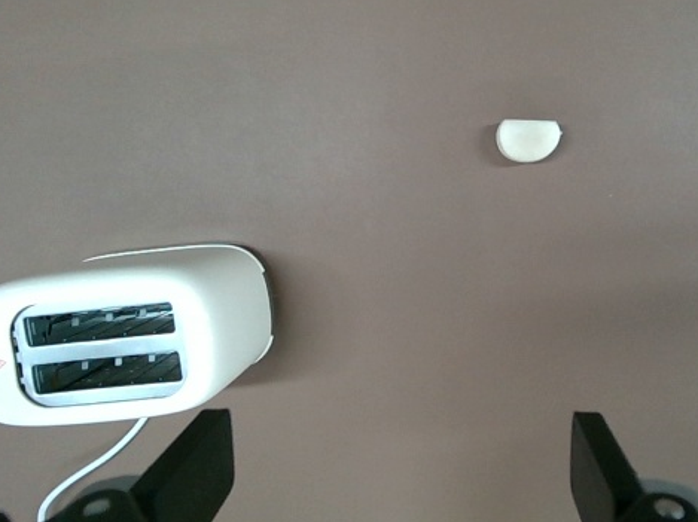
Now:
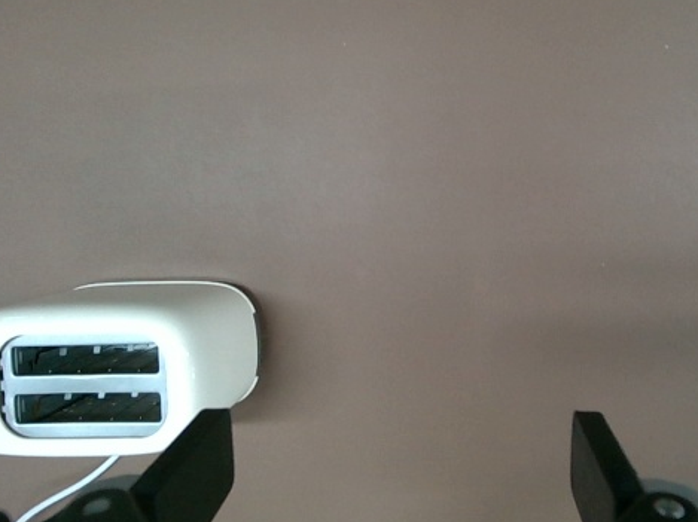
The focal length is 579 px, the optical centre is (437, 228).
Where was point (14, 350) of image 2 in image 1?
[26, 321]
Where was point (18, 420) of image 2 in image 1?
[38, 390]
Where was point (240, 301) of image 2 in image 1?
[248, 261]
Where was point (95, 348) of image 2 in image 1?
[108, 316]
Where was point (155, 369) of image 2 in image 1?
[171, 329]
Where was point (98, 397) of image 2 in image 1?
[116, 365]
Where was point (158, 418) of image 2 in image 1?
[179, 378]
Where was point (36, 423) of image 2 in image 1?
[56, 392]
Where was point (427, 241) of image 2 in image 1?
[432, 186]
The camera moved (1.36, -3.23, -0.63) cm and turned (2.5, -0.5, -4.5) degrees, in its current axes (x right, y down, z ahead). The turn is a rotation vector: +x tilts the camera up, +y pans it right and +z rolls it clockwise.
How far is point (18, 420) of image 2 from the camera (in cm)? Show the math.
Match in image 1: (38, 390)
Lens distortion: small
Without the rotation = (38, 390) rotated by (-2.5, 0.5, 4.5) degrees = (28, 384)
Shift in y = 384 - 420 = -36 px
Pixels from centre = 384 - 228 = 156 px
Depth = (focal length × move down - pixels from centre × move ahead) / shift = (579 × (-3.23) - 156 × (-0.63)) / (-36) = (-1870.17 - (-98.28)) / (-36) = -1771.89 / (-36) = 49.2 cm
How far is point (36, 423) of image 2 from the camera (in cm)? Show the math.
Match in image 1: (56, 392)
Lens distortion: small
Without the rotation = (56, 392) rotated by (-2.5, 0.5, 4.5) degrees = (46, 388)
Shift in y = 388 - 423 = -35 px
Pixels from centre = 388 - 228 = 160 px
Depth = (focal length × move down - pixels from centre × move ahead) / shift = (579 × (-3.23) - 160 × (-0.63)) / (-35) = (-1870.17 - (-100.8)) / (-35) = -1769.37 / (-35) = 50.6 cm
